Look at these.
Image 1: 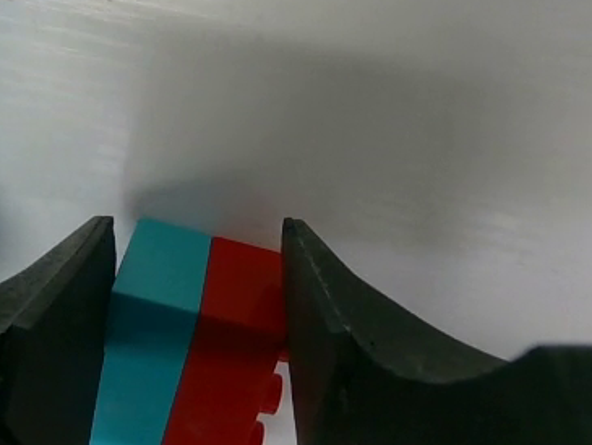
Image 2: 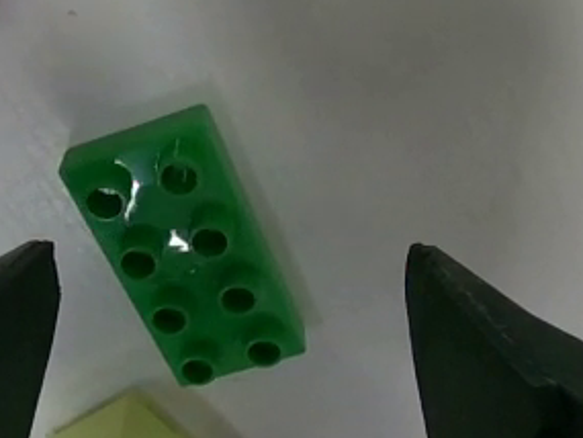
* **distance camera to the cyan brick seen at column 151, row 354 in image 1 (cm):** 14
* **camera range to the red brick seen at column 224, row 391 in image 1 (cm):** 14
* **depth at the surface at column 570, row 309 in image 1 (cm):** 17
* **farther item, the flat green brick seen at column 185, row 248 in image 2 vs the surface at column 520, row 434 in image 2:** flat green brick seen at column 185, row 248 in image 2
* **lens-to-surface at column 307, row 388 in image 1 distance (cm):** 11
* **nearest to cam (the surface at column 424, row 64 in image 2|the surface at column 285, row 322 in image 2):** surface at column 424, row 64 in image 2
